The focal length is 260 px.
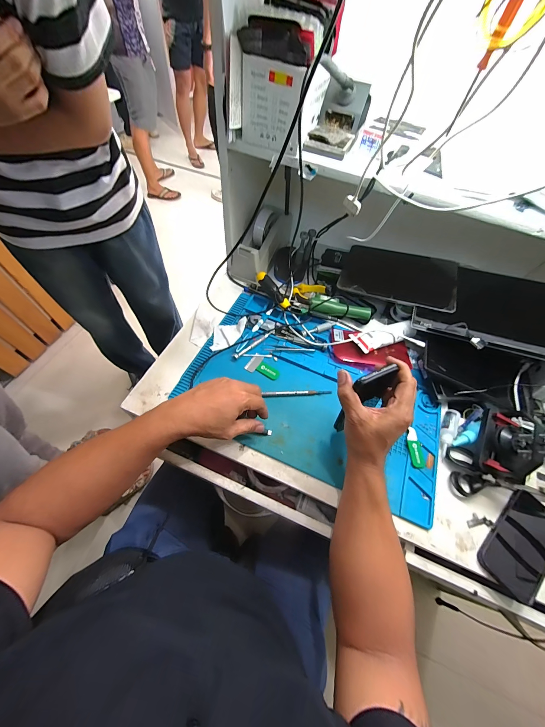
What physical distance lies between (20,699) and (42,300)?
1.543m

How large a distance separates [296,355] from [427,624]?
110.7cm

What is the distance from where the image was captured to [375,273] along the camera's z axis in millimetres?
629

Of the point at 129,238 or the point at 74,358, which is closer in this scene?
the point at 129,238

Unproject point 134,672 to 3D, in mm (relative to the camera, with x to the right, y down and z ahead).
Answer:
(-111, 250, 210)

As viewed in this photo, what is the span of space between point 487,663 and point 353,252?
161.4 centimetres

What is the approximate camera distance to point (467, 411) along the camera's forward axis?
50.9cm

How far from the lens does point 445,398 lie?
49.4 cm

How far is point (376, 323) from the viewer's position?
23.49 inches

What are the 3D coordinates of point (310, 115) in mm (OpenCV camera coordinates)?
(59, -388, 407)

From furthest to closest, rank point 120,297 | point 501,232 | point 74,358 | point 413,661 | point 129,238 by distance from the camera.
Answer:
1. point 74,358
2. point 120,297
3. point 129,238
4. point 501,232
5. point 413,661

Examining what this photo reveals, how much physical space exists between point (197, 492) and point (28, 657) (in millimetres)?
457

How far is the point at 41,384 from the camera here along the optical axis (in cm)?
129.1

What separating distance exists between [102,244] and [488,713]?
1999mm

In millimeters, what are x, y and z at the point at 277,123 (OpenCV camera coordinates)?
(8, -360, 389)

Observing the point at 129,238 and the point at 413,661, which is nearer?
the point at 413,661

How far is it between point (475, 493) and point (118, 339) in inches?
45.43

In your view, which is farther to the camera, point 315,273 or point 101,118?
point 315,273

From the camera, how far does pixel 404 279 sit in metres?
0.609

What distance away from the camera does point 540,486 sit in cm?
44.3

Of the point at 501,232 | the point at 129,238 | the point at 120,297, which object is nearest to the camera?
the point at 501,232

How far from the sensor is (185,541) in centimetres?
53.6

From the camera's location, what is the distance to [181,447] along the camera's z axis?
0.524 meters
